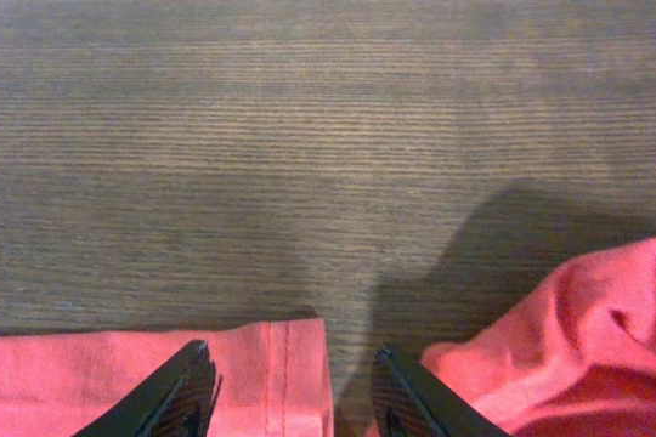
the red cloth near (x=7, y=386) horizontal offset from tool tip	left by 0.098 meters
forward gap from fingertips along the gripper's axis to the red cloth near (x=7, y=386)	0.025 meters
Gripper-view vertical move to the red cloth near (x=7, y=386)	down
